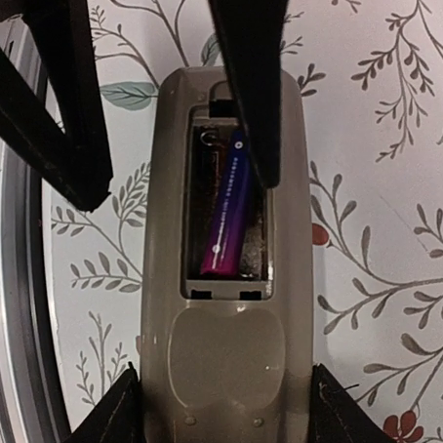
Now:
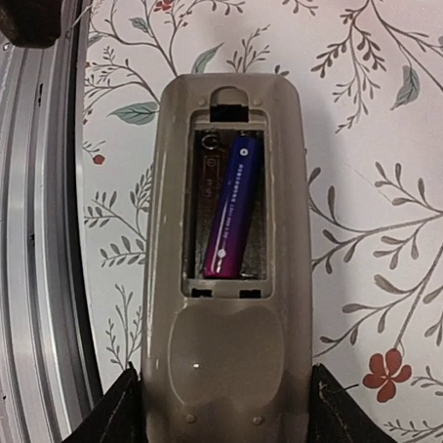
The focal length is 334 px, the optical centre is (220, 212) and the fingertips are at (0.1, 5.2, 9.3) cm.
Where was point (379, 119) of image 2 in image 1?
[424, 153]
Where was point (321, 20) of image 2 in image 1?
[364, 20]
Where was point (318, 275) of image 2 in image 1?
[342, 329]
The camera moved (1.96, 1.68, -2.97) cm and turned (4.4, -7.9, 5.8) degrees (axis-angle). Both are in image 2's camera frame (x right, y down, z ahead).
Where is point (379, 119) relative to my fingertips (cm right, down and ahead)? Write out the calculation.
Same point in image 1: (424, 153)
Lens distortion: too large to triangulate
Depth ~ 12.5 cm
Right of the camera ~ 6.7 cm
Down from the camera ~ -3.9 cm
From the fingertips = (right, down, depth) - fingertips = (6.7, -3.9, 12.5) - (0.1, 5.2, 9.3) = (6.6, -9.1, 3.2) cm
Is that point where the fingertips would close? no
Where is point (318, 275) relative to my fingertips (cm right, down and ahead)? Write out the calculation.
Same point in image 1: (342, 329)
Lens distortion: too large to triangulate
Depth ~ 11.7 cm
Right of the camera ~ 3.6 cm
Down from the camera ~ 2.3 cm
From the fingertips = (right, down, depth) - fingertips = (3.6, 2.3, 11.7) - (0.1, 5.2, 9.3) = (3.5, -2.9, 2.4) cm
Is that point where the fingertips would close? no
